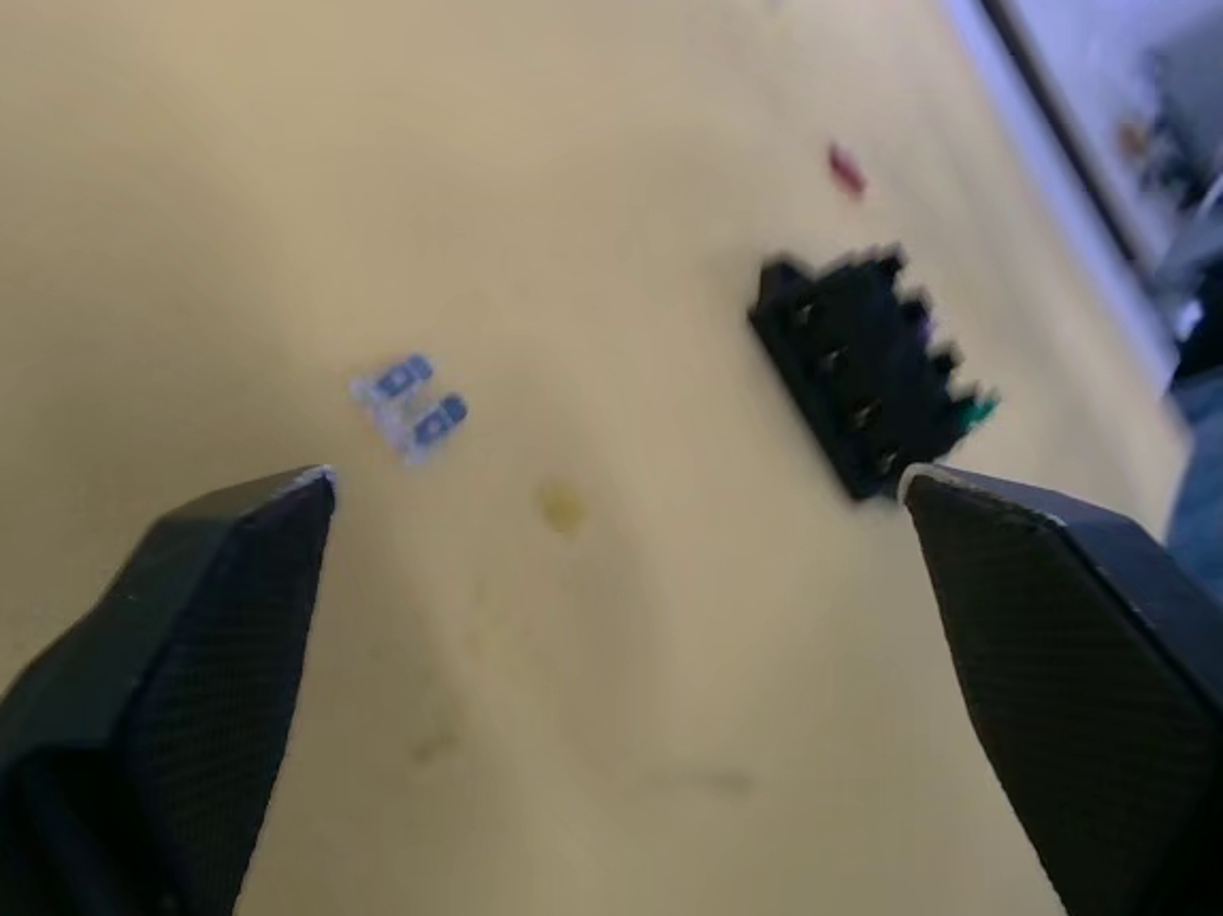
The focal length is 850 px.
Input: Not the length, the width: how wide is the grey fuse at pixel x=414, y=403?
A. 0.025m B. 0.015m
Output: B. 0.015m
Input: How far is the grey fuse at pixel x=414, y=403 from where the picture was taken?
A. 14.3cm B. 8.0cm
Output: A. 14.3cm
